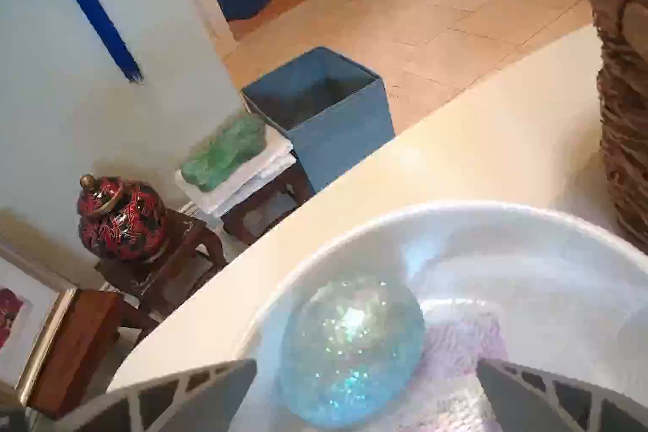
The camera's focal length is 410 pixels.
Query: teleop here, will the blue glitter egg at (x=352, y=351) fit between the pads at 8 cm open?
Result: yep
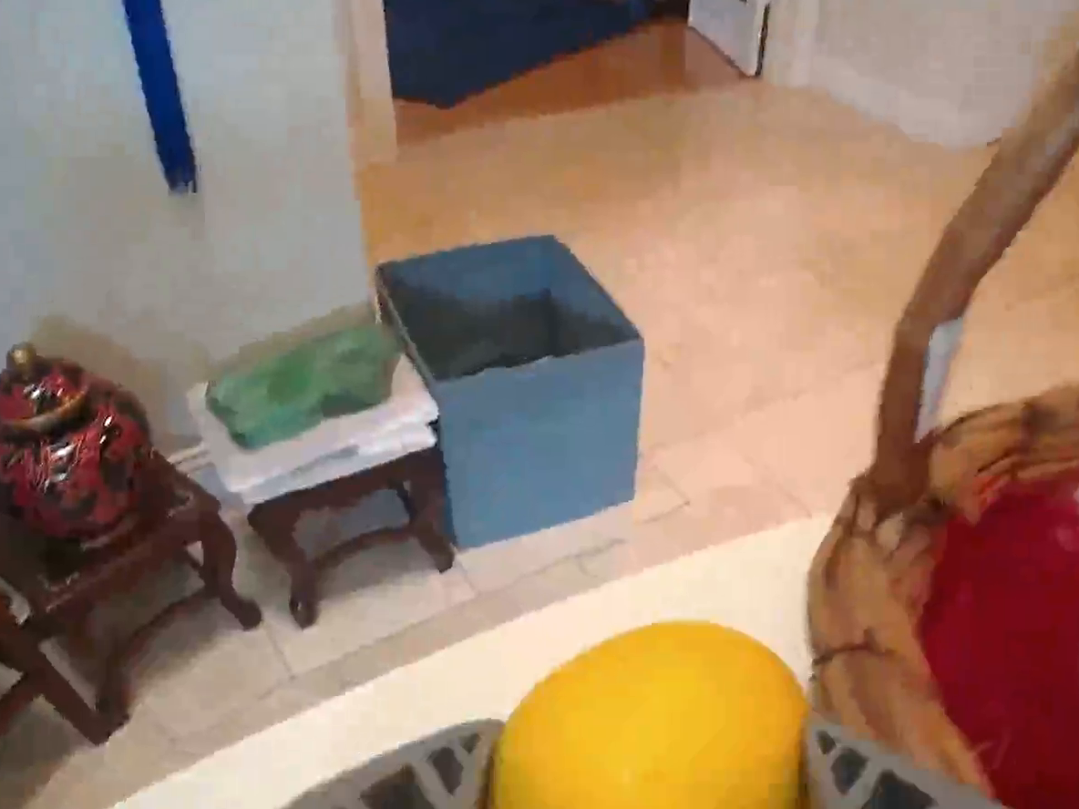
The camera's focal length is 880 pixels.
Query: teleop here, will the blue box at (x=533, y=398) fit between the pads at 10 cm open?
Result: nope
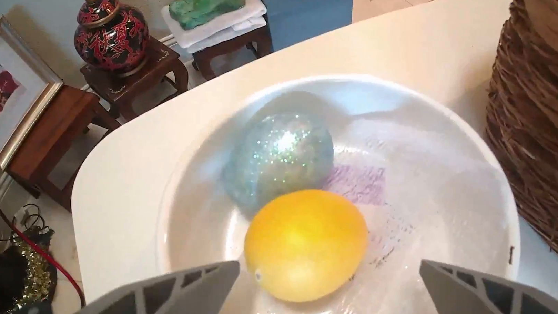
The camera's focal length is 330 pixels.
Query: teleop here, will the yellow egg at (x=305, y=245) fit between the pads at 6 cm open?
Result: yep
